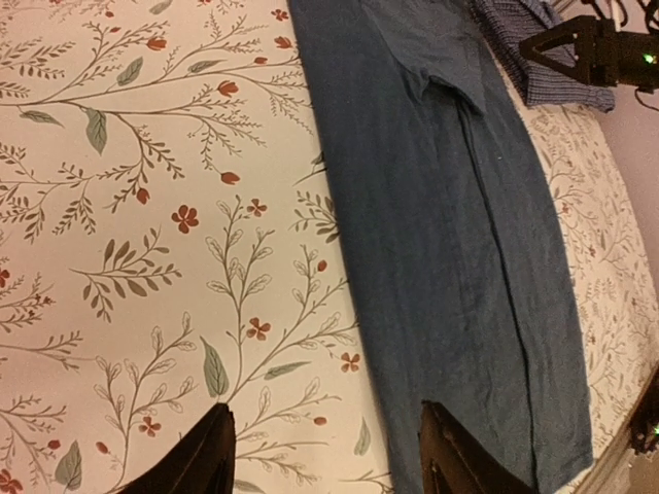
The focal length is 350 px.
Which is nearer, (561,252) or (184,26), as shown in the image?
(184,26)

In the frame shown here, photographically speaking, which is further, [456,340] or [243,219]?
[456,340]

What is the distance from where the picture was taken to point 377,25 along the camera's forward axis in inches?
12.46

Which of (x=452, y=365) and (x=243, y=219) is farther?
(x=452, y=365)

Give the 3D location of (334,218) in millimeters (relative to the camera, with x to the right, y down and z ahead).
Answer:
(5, -16, 237)

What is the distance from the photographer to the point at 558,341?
0.29 m

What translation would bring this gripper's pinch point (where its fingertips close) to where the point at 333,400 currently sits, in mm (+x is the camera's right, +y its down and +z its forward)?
(4, 47, 110)

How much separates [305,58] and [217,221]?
162 millimetres

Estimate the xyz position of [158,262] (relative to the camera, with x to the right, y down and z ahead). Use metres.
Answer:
(-0.098, 0.012, 0.188)

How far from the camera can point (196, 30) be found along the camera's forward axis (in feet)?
0.78

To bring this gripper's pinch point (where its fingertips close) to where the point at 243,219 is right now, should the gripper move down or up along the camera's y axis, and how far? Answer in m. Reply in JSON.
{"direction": "up", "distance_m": 0.066}

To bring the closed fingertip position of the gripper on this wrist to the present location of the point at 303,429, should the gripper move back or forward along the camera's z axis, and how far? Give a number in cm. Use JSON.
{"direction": "forward", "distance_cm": 9.8}

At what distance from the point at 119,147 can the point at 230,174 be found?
77 millimetres

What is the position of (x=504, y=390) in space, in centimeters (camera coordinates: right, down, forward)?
(15.1, 12.6, 25.4)

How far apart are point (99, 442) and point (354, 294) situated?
7.23 inches

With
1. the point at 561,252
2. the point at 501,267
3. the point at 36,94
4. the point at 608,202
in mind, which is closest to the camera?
the point at 36,94

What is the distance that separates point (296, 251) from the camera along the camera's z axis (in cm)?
22.1

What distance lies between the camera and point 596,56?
218 millimetres

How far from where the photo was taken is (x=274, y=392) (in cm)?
19.2

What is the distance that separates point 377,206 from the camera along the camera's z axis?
0.25 m

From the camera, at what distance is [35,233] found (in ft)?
0.53

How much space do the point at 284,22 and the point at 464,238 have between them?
0.25 metres

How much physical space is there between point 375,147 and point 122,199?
18.6cm

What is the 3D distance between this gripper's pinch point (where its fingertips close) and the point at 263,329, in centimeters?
11.3

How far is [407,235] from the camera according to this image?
0.25 metres

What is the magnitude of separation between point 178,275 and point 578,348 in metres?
0.39

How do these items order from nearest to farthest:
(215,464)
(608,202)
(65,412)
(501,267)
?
1. (215,464)
2. (65,412)
3. (501,267)
4. (608,202)
